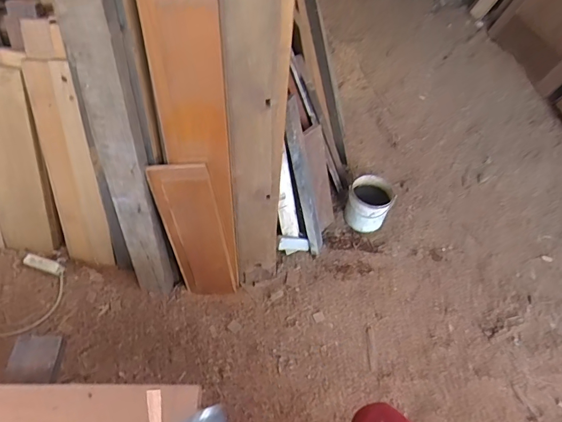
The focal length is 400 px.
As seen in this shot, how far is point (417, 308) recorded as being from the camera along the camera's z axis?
1581mm

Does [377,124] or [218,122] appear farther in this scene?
[377,124]

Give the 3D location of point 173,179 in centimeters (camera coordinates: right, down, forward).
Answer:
(-31.6, -9.2, 116.7)

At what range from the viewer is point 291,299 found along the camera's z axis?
1.54 metres

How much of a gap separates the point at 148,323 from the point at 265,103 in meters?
0.90

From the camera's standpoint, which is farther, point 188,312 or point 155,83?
point 188,312

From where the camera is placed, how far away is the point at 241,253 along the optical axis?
4.773ft

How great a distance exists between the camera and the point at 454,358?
1454 millimetres

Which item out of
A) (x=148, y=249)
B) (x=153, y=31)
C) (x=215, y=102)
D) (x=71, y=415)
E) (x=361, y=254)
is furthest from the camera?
(x=361, y=254)

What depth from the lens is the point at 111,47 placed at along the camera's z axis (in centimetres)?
88.9

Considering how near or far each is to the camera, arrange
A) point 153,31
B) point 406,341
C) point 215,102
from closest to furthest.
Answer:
point 153,31
point 215,102
point 406,341

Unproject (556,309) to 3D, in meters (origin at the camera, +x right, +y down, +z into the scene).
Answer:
(1.091, 0.391, 1.660)

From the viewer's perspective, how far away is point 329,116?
5.558 feet

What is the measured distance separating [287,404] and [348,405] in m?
0.20

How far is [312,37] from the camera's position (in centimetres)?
146.9

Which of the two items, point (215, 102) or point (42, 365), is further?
point (215, 102)

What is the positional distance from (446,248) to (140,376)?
133.7cm

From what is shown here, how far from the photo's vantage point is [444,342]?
4.898 feet

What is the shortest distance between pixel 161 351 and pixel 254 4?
1.12m

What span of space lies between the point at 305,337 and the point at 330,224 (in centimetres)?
51.3

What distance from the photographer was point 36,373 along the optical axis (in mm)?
666

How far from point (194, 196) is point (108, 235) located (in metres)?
0.53

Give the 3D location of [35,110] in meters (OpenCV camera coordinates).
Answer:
(-0.800, -0.328, 1.271)
